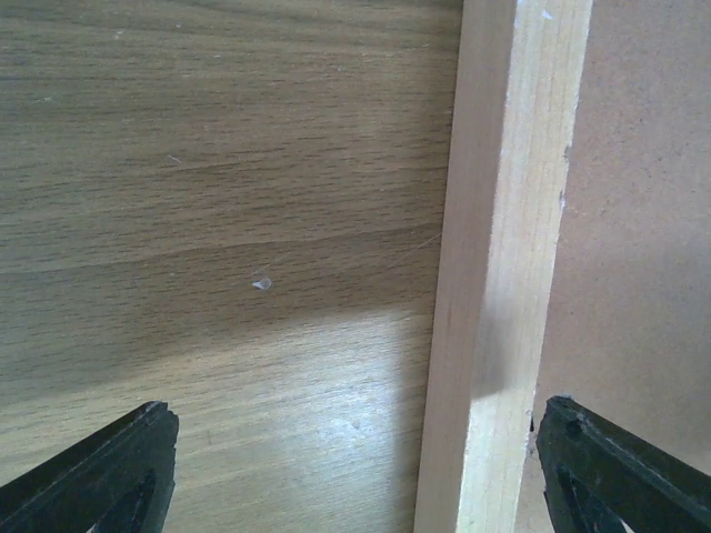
What depth does the camera see pixel (219, 98) at? A rough figure will do.
=> ~101 millimeters
distance from camera to pixel (512, 350)? A rough figure will do.
=> ~105 millimeters
I want to know how far pixel (350, 56) is from the camera. A rough figure will do.
=> ~106 millimeters
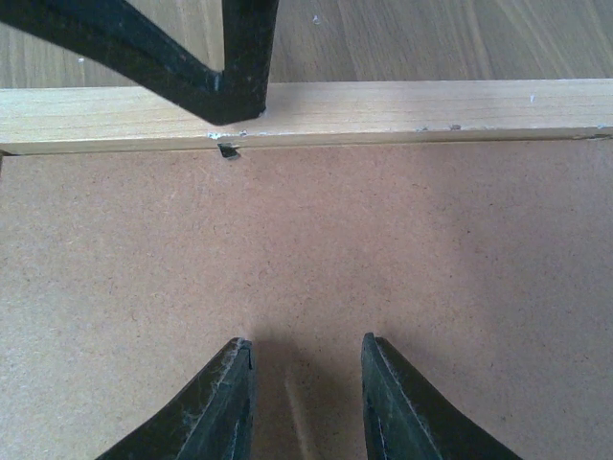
What depth does the camera see pixel (527, 221) at? A rough figure will do.
=> ~114 millimeters
distance from camera to pixel (268, 344)? A rough figure will do.
=> ~100 millimeters
I want to know how far pixel (231, 169) is from the camera. A rough figure will do.
=> ~112 millimeters
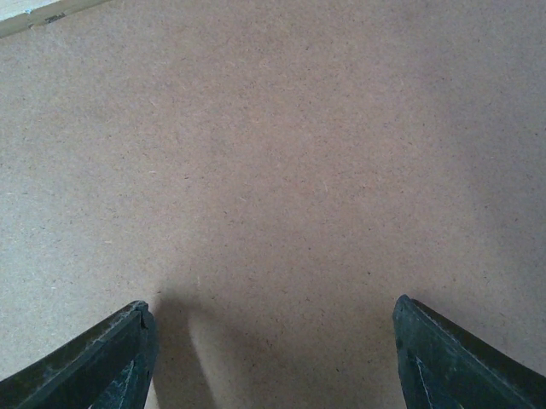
What depth does the camera see pixel (200, 118) at? A rough figure will do.
=> ~126 millimeters
distance from camera to pixel (14, 83)? A rough figure will do.
=> ~128 millimeters
I want to know how far pixel (347, 37) is from the camera. A rough figure will do.
=> ~133 millimeters
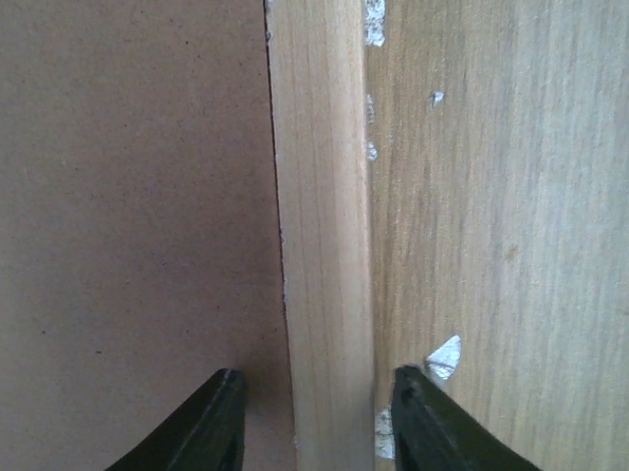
What depth does the camera see pixel (603, 40) at? A rough figure will do.
=> ~94 millimeters
distance from camera to pixel (533, 383)? A rough figure will do.
=> ~108 millimeters
I want to know how far pixel (55, 174) is from the camera. A rough figure will do.
=> ~96 millimeters
